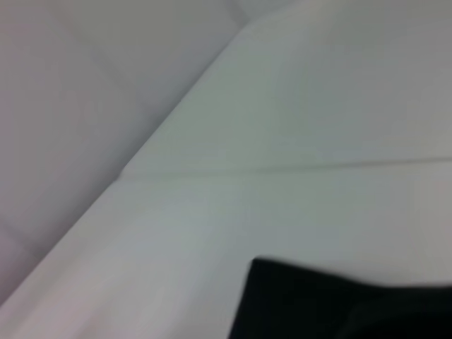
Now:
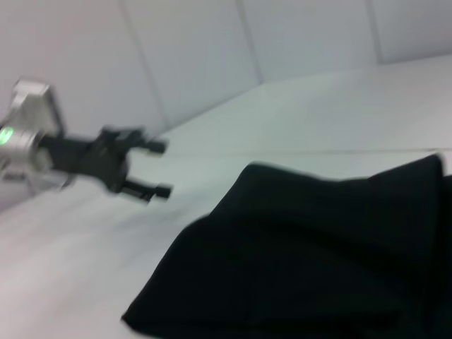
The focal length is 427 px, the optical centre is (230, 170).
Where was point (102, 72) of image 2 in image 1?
[61, 85]
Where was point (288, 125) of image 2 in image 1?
[295, 99]
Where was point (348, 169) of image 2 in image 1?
[395, 205]
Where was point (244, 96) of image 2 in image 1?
[235, 44]
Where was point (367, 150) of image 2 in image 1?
[414, 156]
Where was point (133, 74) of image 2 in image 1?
[98, 72]
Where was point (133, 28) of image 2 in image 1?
[76, 17]
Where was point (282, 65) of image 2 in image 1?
out of view
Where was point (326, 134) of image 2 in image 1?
[348, 118]
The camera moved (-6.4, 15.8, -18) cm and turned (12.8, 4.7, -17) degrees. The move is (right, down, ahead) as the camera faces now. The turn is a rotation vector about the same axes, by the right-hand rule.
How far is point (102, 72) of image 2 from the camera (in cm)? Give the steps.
Same point in image 1: (61, 85)
Lens distortion: small
With the camera's turn undone = (61, 85) rotated by (-12.8, -4.7, 17) degrees = (44, 128)
Disparity in x = 44 - 102 = -58 px
Pixels from centre = 44 - 230 = -186 px
Depth = (focal length * move right - pixels from centre * move ahead) / disparity = (427 * (-6.4) - (-186) * (-18)) / (-58) = (-2732.8 - 3348) / (-58) = -6080.8 / (-58) = 104.8 cm
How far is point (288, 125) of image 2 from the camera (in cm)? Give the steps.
Same point in image 1: (295, 99)
Lens distortion: small
With the camera's turn undone = (295, 99) rotated by (-12.8, -4.7, 17) degrees = (263, 211)
Disparity in y = 211 - 125 = 86 px
Pixels from centre = 211 - 170 = 41 px
Depth = (focal length * move down - pixels from centre * move ahead) / disparity = (427 * 15.8 - 41 * (-18)) / 86 = (6746.6 - (-738)) / 86 = 7484.6 / 86 = 87.0 cm
